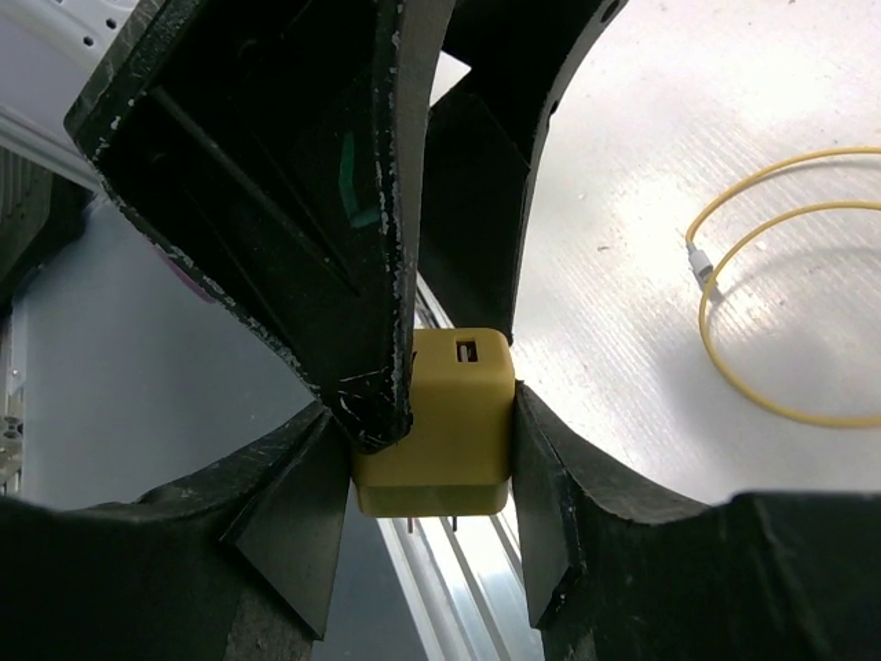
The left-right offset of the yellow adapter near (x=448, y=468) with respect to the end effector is 0.005 meters to the right.
